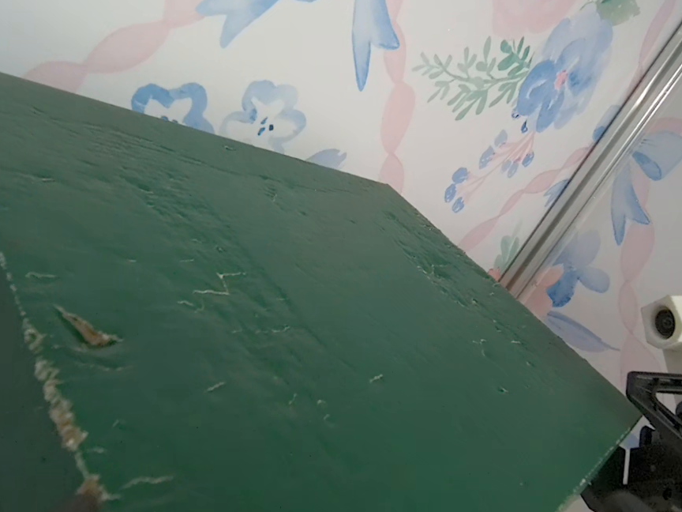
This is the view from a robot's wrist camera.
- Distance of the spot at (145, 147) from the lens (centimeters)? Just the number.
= 25.6
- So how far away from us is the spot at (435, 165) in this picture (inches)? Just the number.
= 21.6
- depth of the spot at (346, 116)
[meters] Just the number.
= 0.442
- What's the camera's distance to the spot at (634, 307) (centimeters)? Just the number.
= 70.0
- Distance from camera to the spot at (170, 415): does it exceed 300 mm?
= no
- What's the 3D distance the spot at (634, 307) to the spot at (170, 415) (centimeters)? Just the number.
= 71.5
